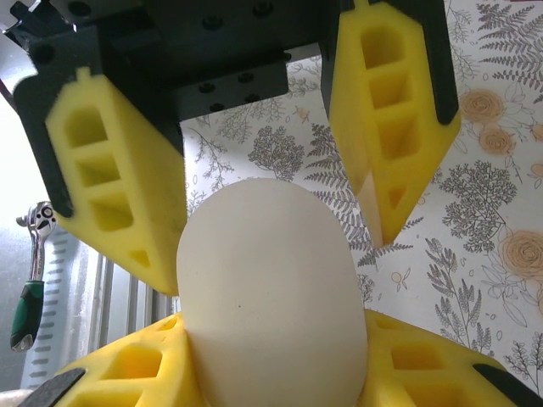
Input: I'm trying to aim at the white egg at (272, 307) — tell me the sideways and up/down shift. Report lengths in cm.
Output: left: 0.2 centimetres, then up: 2.3 centimetres
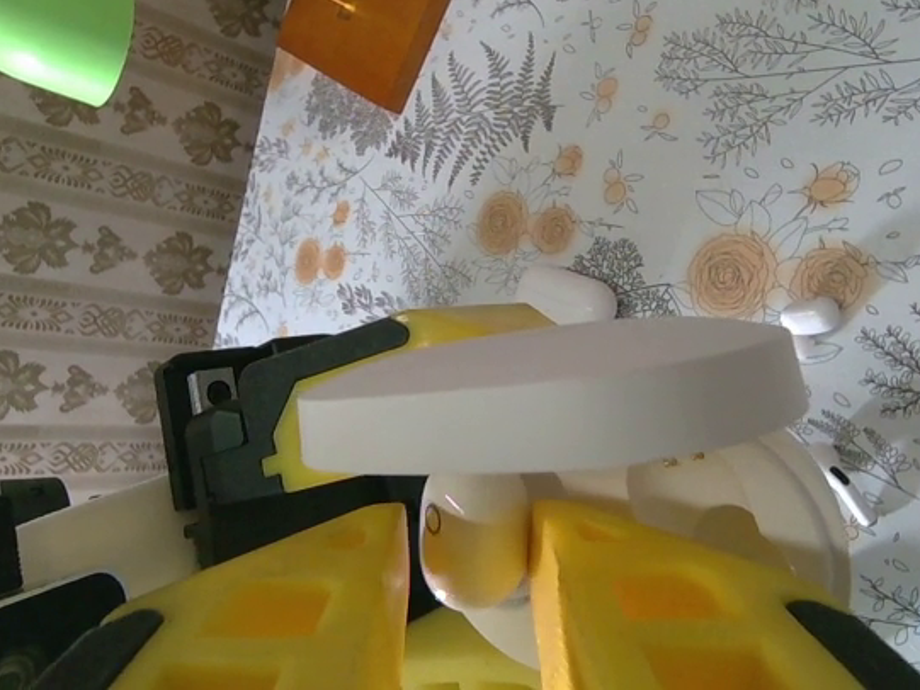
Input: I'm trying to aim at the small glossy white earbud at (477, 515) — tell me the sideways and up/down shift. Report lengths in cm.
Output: right: 0.1 centimetres, then up: 0.6 centimetres
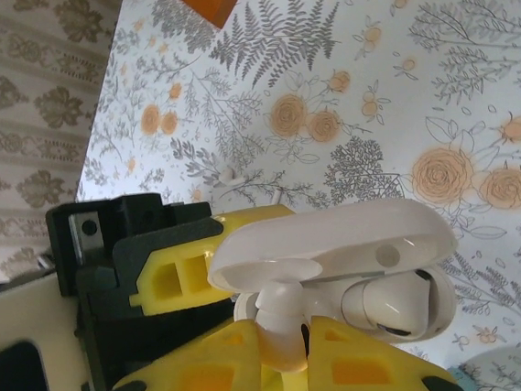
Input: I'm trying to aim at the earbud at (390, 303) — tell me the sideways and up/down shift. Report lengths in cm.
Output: right: 2.6 centimetres, then up: 1.3 centimetres
